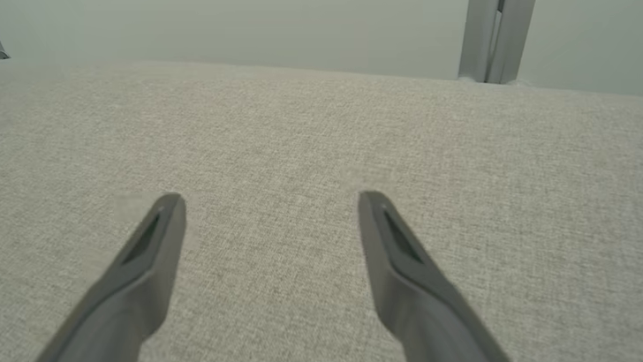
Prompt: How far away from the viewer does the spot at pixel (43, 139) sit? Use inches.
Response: 11.2 inches

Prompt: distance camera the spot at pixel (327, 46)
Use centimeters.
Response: 66.3 centimeters

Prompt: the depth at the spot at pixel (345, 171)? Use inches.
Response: 9.4 inches

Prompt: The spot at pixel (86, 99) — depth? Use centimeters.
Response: 33.7 centimeters

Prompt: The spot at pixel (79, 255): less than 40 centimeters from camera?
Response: yes

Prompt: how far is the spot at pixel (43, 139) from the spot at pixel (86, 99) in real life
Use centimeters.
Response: 6.4 centimeters

